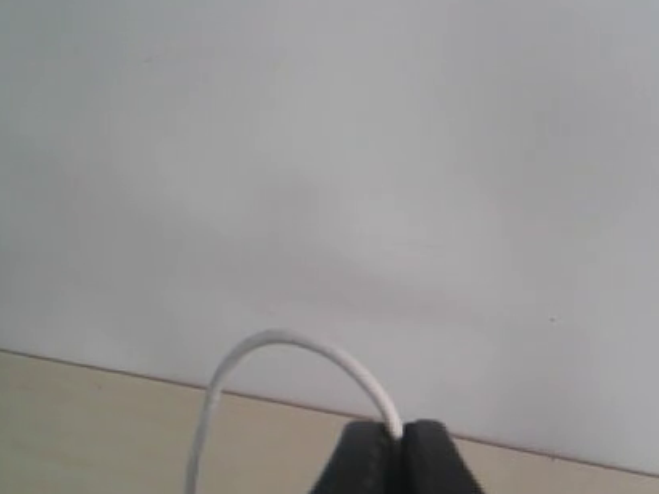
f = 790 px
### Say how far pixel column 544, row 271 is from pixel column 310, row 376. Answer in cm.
26.6 cm

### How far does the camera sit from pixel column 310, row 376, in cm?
70.4 cm

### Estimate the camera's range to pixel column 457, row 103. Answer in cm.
45.1 cm

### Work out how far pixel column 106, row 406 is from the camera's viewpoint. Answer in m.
0.792 m

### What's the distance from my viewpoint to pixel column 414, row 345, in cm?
61.8 cm

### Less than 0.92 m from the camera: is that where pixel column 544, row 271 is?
Yes

